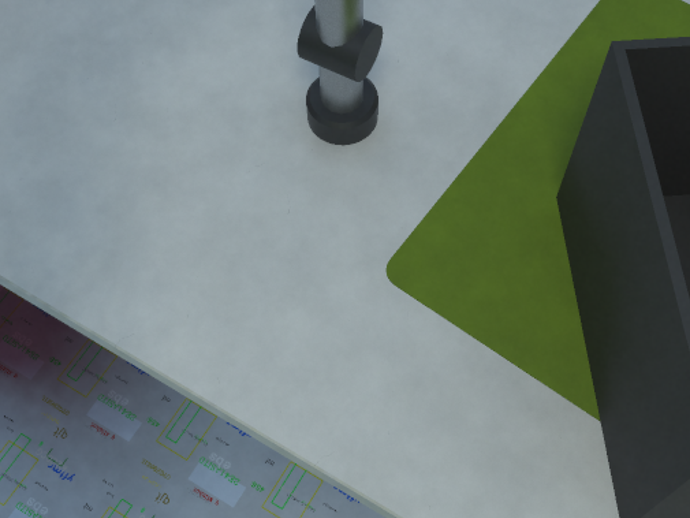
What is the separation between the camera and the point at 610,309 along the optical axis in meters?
0.719

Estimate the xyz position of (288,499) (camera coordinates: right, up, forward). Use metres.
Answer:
(-0.093, -0.400, 1.587)

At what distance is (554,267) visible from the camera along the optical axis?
832mm

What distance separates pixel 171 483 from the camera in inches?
63.11

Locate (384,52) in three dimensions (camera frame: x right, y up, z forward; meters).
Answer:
(0.040, 0.207, 0.943)

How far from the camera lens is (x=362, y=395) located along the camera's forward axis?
78.4 cm

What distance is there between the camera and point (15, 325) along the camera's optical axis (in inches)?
68.37

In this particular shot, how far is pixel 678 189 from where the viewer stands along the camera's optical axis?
849 millimetres

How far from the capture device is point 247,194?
2.861 feet

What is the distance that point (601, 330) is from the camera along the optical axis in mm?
745

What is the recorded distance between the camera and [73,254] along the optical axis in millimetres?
847
